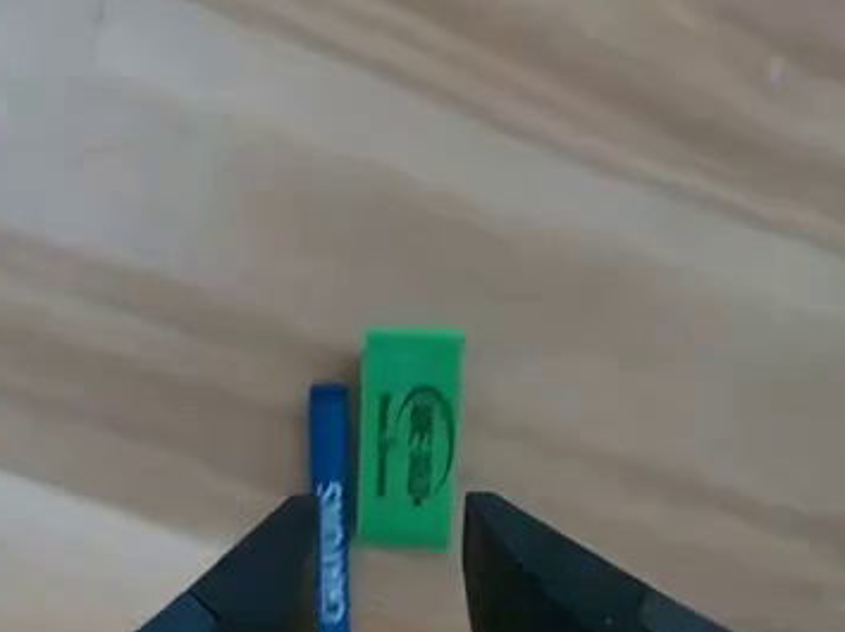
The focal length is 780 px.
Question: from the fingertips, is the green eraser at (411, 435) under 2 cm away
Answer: No.

